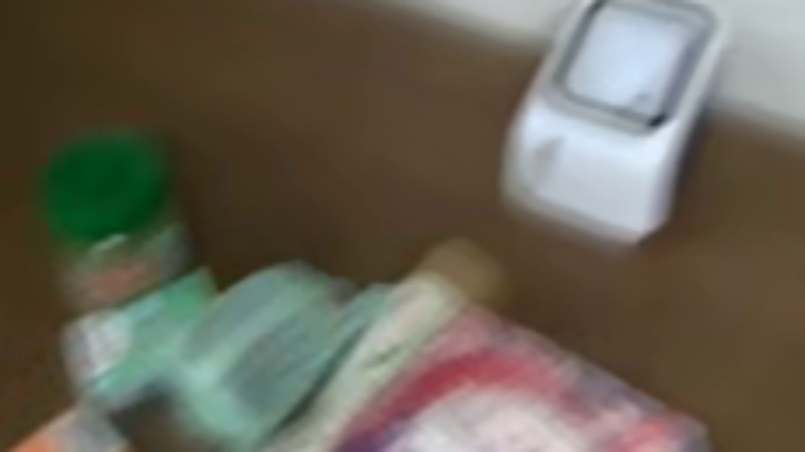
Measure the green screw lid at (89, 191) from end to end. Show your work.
True span ≈ 6.6 cm
Edge pixels: (42, 207), (165, 166)
Span in pixels = √((165 − 42)² + (207 − 166)²) = 130 px
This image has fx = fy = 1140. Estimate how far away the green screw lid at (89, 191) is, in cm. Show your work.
Depth = focal length × true span ÷ span in pixels = 1140 × 6.6 ÷ 130 = 57.9 cm
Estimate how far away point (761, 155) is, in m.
0.691
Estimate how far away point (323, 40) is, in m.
0.819
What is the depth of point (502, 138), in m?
0.722
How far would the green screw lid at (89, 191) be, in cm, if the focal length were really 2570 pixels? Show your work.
Depth = focal length × true span ÷ span in pixels = 2570 × 6.6 ÷ 130 = 130.5 cm
